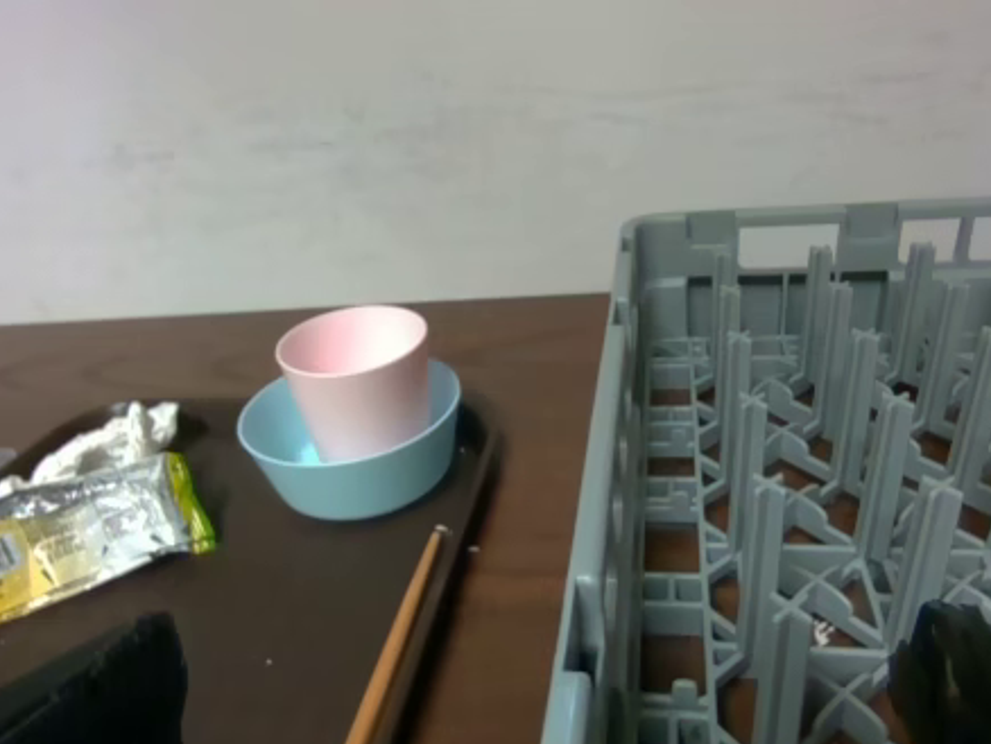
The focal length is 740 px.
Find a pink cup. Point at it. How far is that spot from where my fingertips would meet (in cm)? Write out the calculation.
Where the fingertips would meet: at (528, 673), depth ≈ 9.5 cm
Pink cup: at (388, 396), depth ≈ 35.3 cm
Forward = object depth - fingertip depth = 35.3 - 9.5 = 25.8 cm
Right of the fingertips ≈ -6.8 cm
Down from the fingertips ≈ -3.8 cm
Distance = √(forward² + right² + down²) = √(25.8² + (-6.8)² + (-3.8)²) = 27.0 cm
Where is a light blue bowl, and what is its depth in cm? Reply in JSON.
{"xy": [347, 489], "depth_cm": 36.0}
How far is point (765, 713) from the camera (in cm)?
21.2
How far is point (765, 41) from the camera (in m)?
0.512
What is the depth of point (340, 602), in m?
0.331
